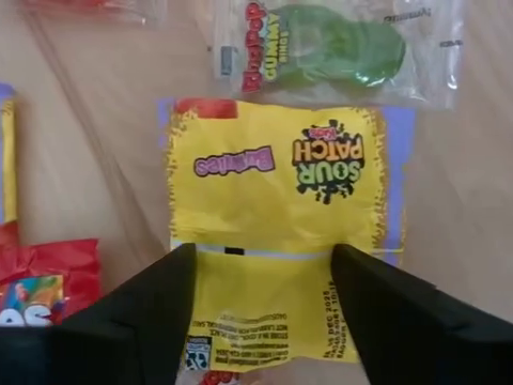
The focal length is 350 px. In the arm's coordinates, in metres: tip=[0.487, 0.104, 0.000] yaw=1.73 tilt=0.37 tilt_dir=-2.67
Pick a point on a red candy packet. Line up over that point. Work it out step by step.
Red candy packet: pixel (9, 287)
Where the gripper would land: (266, 253)
Offset right in the picture ≈ -0.077 m
Offset up in the picture ≈ -0.009 m
Picture right, in the arm's axes = (cos(yaw), sin(yaw)) = (cos(1.73), sin(1.73)) = (-0.159, 0.987)
Picture up, in the arm's axes = (-sin(yaw), cos(yaw)) = (-0.987, -0.159)
Move = offset right × picture right + offset up × picture up = -0.077 × (-0.159, 0.987) + (-0.009) × (-0.987, -0.159) = (0.021, -0.075) m
New position = tip + move = (0.487, 0.104) + (0.021, -0.075) = (0.508, 0.029) m
Distance to move = √(0.021² + (-0.075)²) = 0.078 m
Lined up before the move (within 0.02 m)? 0.078 ≥ 0.02, so no
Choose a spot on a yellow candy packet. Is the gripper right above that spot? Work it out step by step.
Yellow candy packet: pixel (286, 174)
Where the gripper would land: (266, 253)
Offset right in the picture ≈ 0.006 m
Offset up in the picture ≈ 0.024 m
Picture right, in the arm's axes = (cos(yaw), sin(yaw)) = (cos(1.73), sin(1.73)) = (-0.159, 0.987)
Picture up, in the arm's axes = (-sin(yaw), cos(yaw)) = (-0.987, -0.159)
Move = offset right × picture right + offset up × picture up = 0.006 × (-0.159, 0.987) + 0.024 × (-0.987, -0.159) = (-0.025, 0.002) m
New position = tip + move = (0.487, 0.104) + (-0.025, 0.002) = (0.462, 0.106) m
Distance to move = √((-0.025)² + 0.002²) = 0.025 m
Lined up (within 0.02 m)? 0.025 ≥ 0.02, so no
